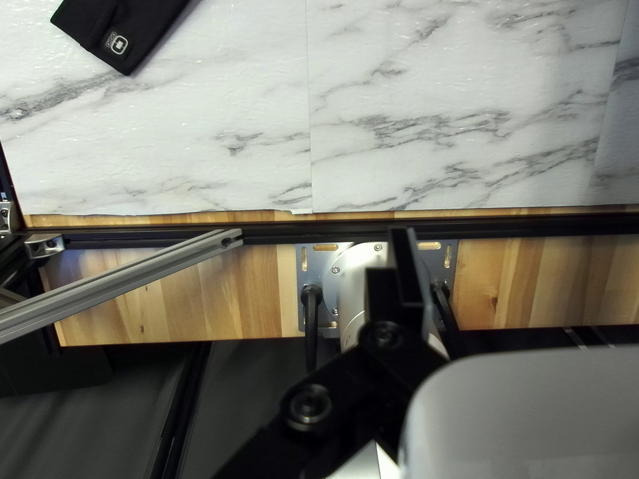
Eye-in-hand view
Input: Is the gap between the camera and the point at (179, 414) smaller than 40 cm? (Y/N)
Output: N
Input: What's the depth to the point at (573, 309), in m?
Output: around 0.612 m
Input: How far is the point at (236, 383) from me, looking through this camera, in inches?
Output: around 39.0 in
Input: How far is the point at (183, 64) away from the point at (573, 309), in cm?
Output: around 53.5 cm
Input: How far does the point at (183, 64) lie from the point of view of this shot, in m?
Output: around 0.475 m
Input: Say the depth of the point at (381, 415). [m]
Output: around 0.106 m
